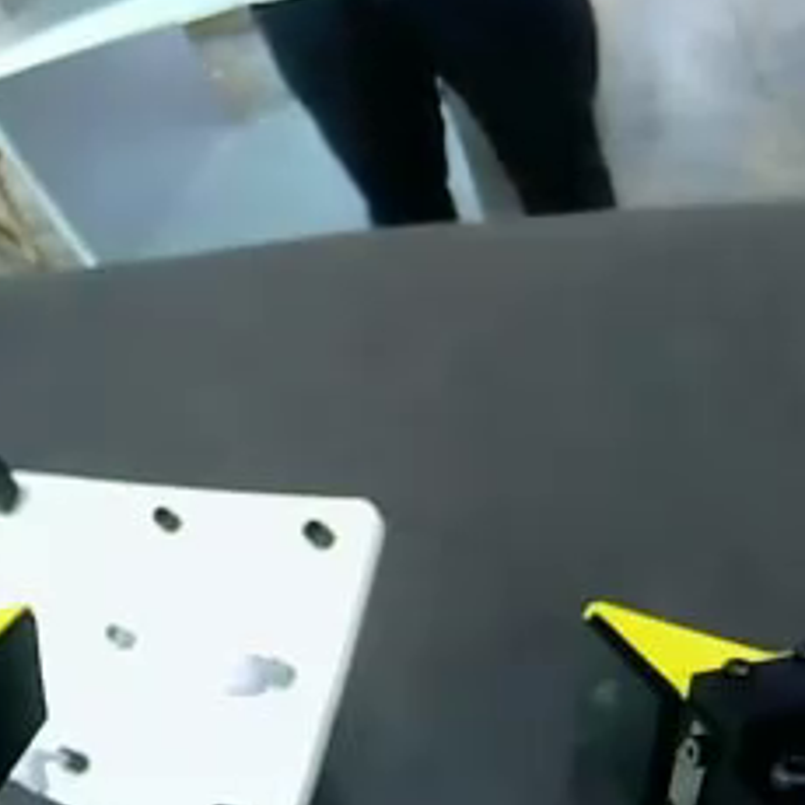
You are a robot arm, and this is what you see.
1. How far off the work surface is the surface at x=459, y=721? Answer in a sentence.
The surface at x=459, y=721 is 0.0 centimeters above the work surface.
